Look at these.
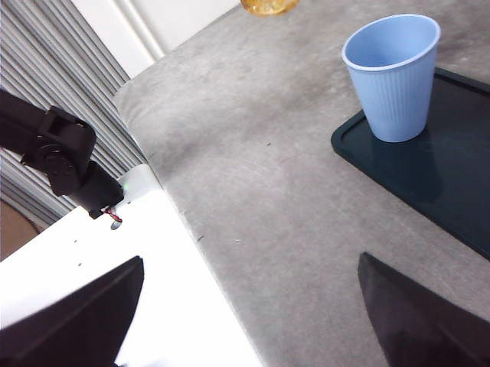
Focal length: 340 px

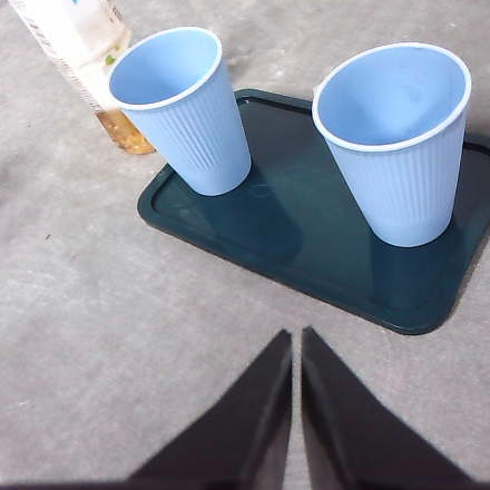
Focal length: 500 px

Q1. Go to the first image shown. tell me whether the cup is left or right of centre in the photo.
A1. right

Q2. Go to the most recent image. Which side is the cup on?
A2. right

